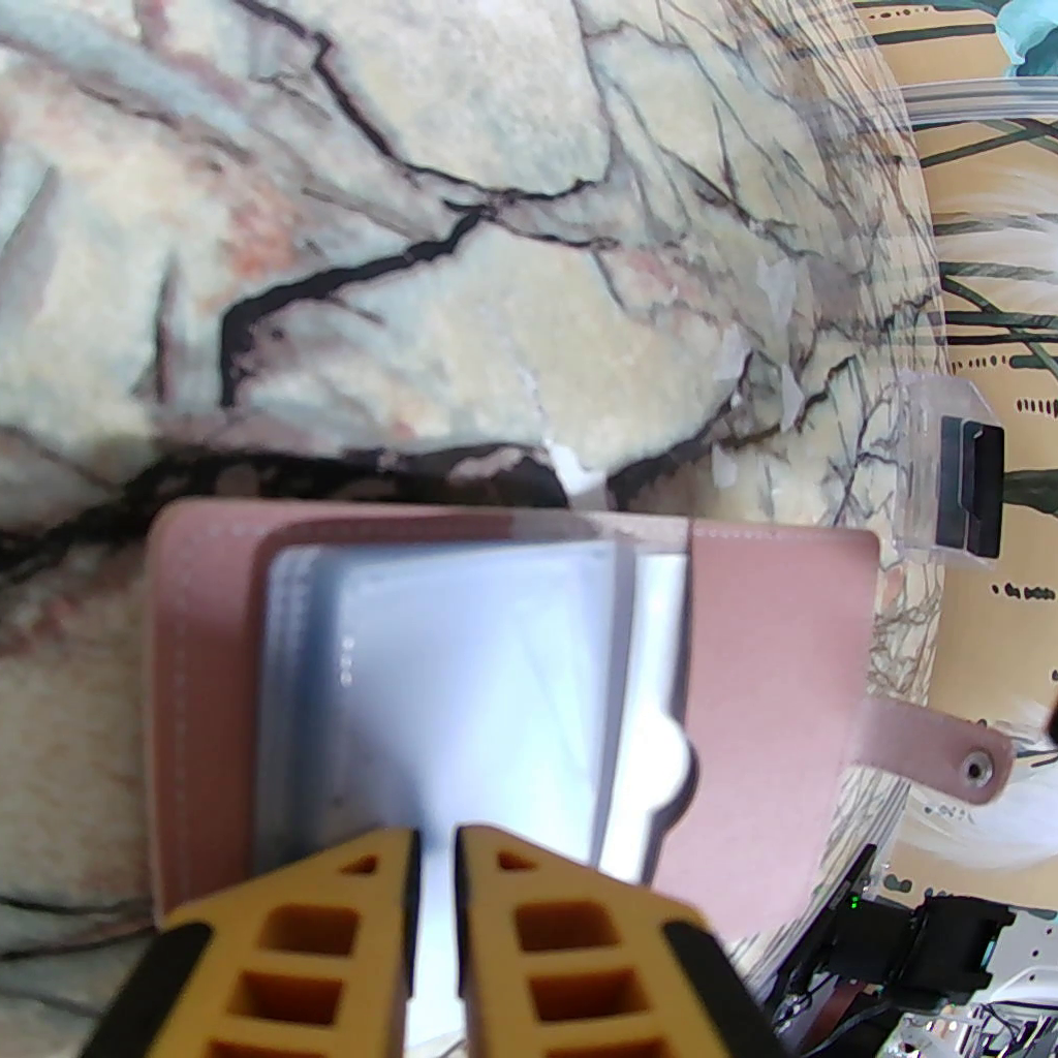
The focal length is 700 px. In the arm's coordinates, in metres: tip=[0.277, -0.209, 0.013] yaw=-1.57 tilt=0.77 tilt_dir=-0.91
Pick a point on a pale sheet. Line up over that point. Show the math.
Pale sheet: at (458, 673)
Going straight down, the gripper lands at: (368, 806)
Error right in the image ≈ 0.006 m
Error up in the image ≈ 0.024 m
Image right, in the arm's axes = (cos(yaw), sin(yaw)) = (cos(-1.57), sin(-1.57)) = (0.001, -1.000)
Image up, in the arm's axes = (-sin(yaw), cos(yaw)) = (1.000, 0.001)
Move = error right * image right + error up * image up = 0.006 * (0.001, -1.000) + 0.024 * (1.000, 0.001) = (0.024, -0.006) m
New position = tip + move = (0.277, -0.209) + (0.024, -0.006) = (0.301, -0.215) m
Distance to move = sqrt(0.024^2 + (-0.006)^2) = 0.025 m
Lined up before the move (within 0.02 m)? 0.025 >= 0.02, so no
